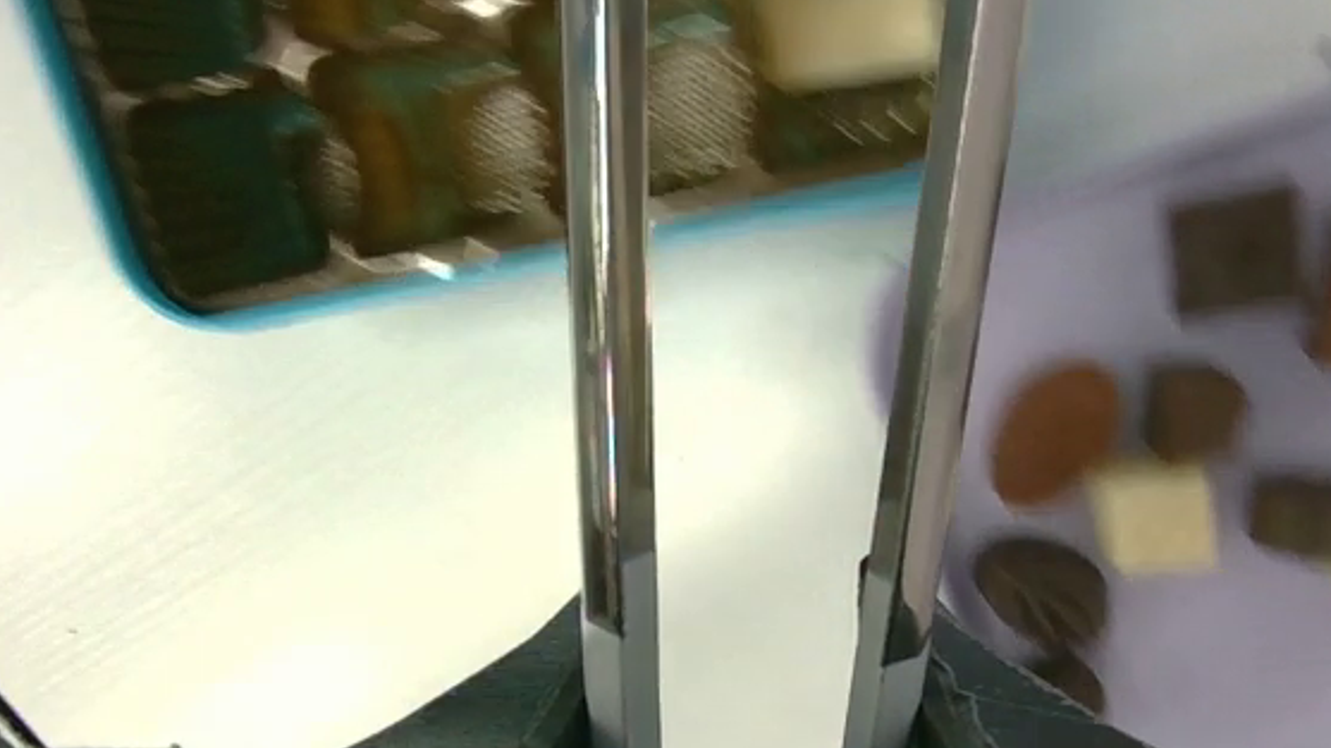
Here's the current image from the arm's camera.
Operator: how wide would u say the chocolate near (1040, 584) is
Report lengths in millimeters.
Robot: 24 mm
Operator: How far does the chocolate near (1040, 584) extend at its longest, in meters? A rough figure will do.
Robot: 0.03 m
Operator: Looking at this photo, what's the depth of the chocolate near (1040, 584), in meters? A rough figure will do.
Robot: 0.25 m
